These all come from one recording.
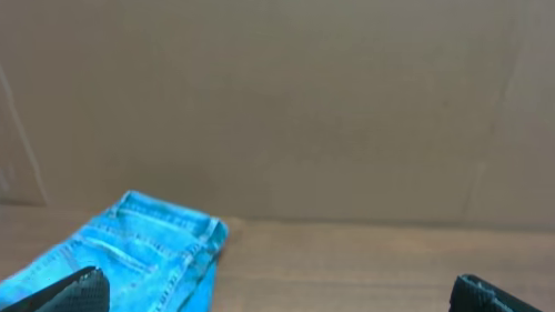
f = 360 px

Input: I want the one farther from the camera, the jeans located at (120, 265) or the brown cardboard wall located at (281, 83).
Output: The brown cardboard wall.
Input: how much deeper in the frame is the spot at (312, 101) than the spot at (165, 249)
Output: 82 millimetres.
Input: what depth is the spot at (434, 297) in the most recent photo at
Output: 528 millimetres.
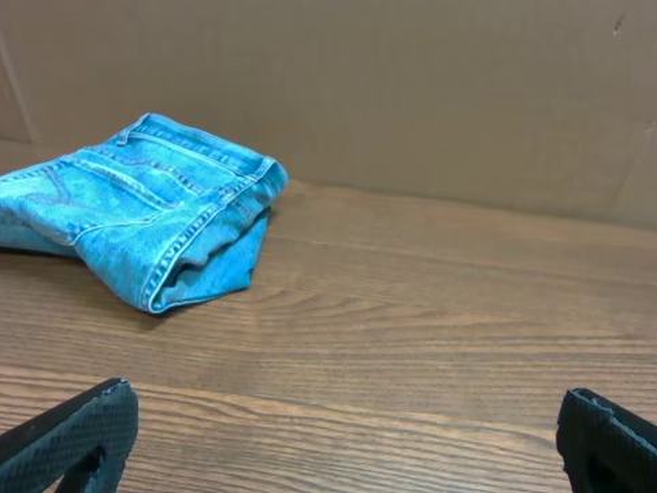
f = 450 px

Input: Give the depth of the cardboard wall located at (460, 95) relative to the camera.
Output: 539 millimetres.
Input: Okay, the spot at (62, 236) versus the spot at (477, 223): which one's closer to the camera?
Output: The spot at (62, 236).
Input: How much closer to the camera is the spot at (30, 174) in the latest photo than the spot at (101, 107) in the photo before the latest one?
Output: 192 millimetres.
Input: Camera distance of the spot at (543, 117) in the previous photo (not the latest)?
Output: 607 millimetres.
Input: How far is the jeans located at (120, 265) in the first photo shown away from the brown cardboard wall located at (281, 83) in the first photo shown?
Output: 352 millimetres.
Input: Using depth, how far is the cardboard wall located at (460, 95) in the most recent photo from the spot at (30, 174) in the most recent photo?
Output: 463 millimetres.
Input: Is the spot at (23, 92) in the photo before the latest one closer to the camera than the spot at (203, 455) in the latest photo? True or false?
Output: False.
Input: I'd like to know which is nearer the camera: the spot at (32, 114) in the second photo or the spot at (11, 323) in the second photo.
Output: The spot at (11, 323) in the second photo.
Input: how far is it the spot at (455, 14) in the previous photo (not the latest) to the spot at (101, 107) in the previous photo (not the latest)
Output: 572 millimetres.
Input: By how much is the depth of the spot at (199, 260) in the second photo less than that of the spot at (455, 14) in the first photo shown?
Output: 173 millimetres.
